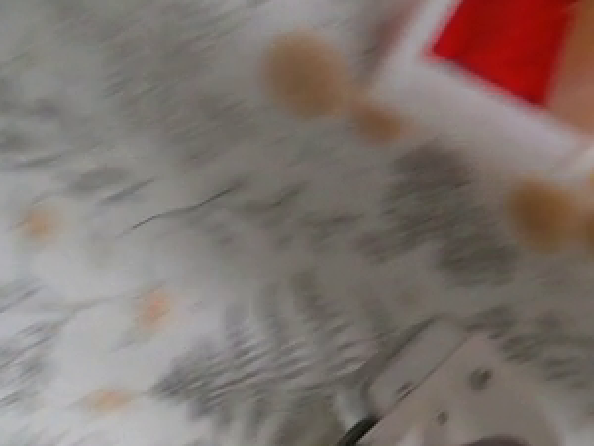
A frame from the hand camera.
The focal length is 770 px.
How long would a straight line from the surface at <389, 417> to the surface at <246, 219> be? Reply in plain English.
The distance of the surface at <389, 417> from the surface at <246, 219> is about 164 mm.
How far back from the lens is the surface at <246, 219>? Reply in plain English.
Along the camera's viewing axis, the surface at <246, 219> is 351 mm out.
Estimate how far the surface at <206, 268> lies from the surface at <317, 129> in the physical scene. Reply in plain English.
Going straight from the surface at <317, 129> to the surface at <206, 268> covers 86 mm.
